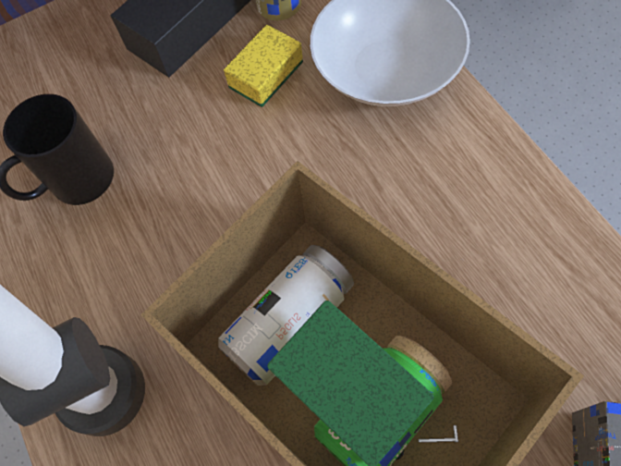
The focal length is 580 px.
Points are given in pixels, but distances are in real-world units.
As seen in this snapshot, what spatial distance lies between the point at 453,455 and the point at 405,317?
0.448 feet

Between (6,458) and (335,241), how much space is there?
1.23 metres

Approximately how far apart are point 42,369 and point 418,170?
1.449 feet

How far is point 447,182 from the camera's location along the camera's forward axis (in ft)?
2.19

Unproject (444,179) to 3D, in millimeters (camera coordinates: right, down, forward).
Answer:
(151, -60, 669)

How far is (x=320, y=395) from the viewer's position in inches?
18.22

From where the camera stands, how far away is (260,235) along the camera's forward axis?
575mm

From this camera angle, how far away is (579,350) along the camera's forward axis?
0.58m

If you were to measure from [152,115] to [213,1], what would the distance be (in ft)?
0.54

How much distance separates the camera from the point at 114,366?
56.5 centimetres

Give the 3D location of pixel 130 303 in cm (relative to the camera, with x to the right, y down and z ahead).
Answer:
(-19.6, 7.7, 62.8)

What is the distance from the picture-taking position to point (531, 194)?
655 mm

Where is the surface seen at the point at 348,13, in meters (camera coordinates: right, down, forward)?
(0.048, -0.278, 0.741)

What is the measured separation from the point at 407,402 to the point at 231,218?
0.998 ft

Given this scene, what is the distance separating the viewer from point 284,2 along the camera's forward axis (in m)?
0.75

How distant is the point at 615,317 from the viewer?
0.59 metres

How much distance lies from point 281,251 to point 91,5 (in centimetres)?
47.4

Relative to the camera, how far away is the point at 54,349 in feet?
1.45
